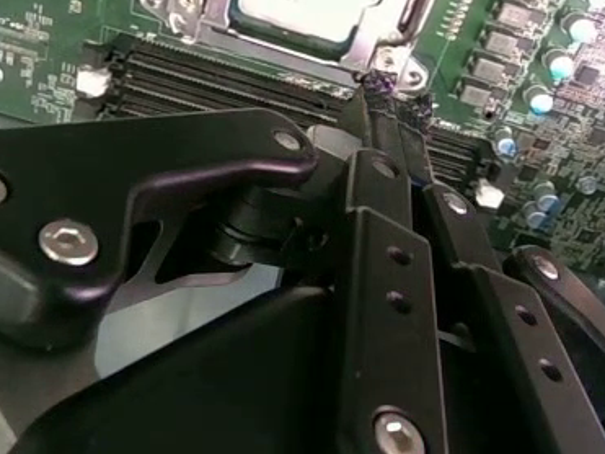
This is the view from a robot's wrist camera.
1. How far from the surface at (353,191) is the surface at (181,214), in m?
Somewhere around 0.028 m.
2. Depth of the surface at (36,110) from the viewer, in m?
Looks like 0.244 m.
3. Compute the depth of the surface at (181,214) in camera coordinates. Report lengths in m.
Somewhere near 0.098 m.
